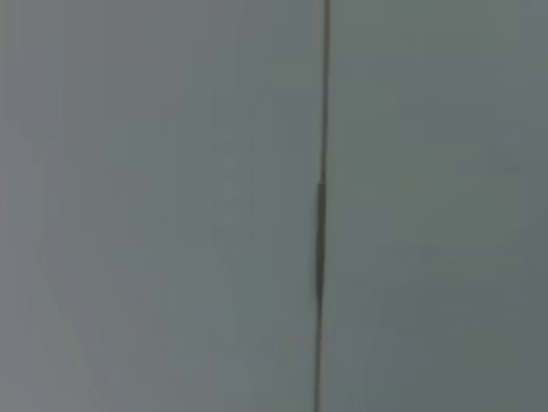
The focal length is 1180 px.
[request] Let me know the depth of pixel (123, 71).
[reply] 58.7 cm
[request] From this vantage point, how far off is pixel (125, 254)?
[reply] 59.4 cm
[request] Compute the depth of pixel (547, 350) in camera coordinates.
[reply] 40.6 cm
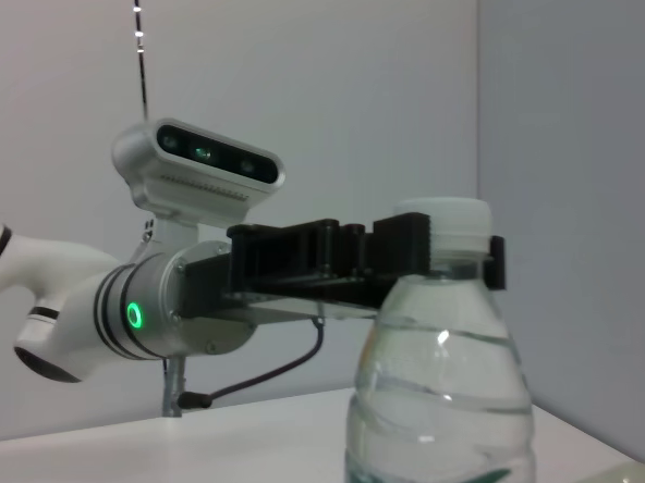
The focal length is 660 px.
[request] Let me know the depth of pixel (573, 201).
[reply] 67.9 cm
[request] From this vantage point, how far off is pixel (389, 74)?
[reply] 78.5 cm
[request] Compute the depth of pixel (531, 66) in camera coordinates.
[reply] 73.4 cm
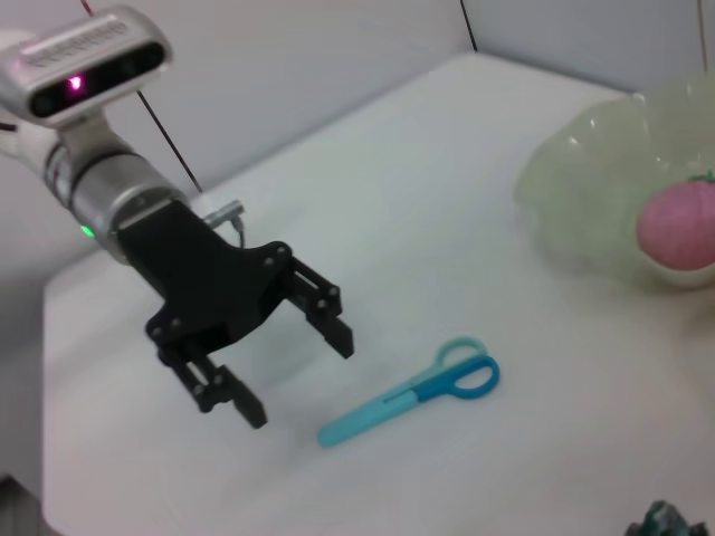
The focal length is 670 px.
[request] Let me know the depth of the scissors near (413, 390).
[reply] 43.3 cm
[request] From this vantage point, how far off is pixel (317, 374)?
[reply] 48.8 cm
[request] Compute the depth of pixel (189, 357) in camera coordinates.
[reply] 34.7 cm
